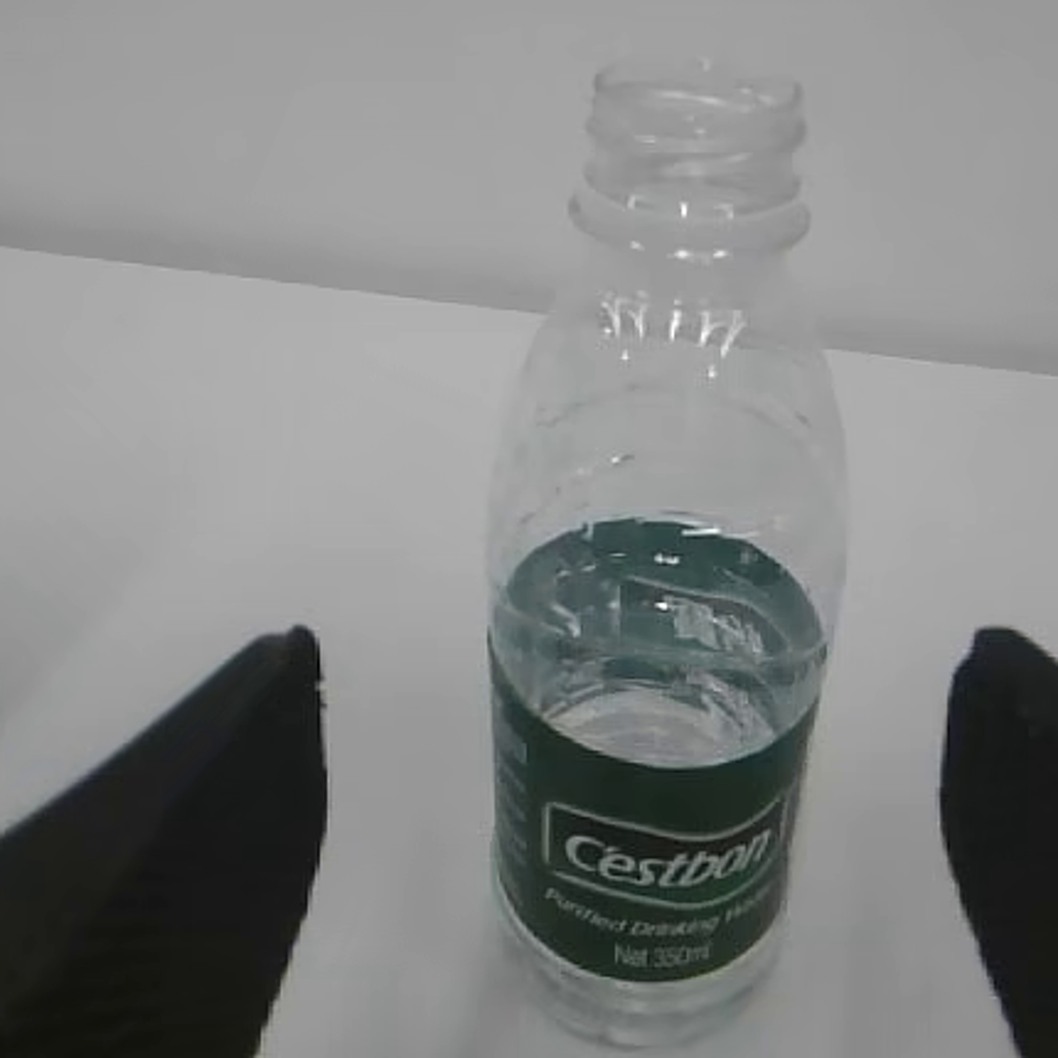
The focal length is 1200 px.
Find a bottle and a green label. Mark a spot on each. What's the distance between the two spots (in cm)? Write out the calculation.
Bottle: at (670, 493), depth ≈ 17.2 cm
Green label: at (643, 872), depth ≈ 19.5 cm
Offset across the image ≈ 6.2 cm
Depth offset = 19.5 - 17.2 = 2.3 cm
Total distance = √(offset across the image² + depth offset²) = √(6.2² + 2.3²) = 6.6 cm
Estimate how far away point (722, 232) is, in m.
0.16
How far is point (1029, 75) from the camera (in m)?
0.40
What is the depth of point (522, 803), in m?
0.20
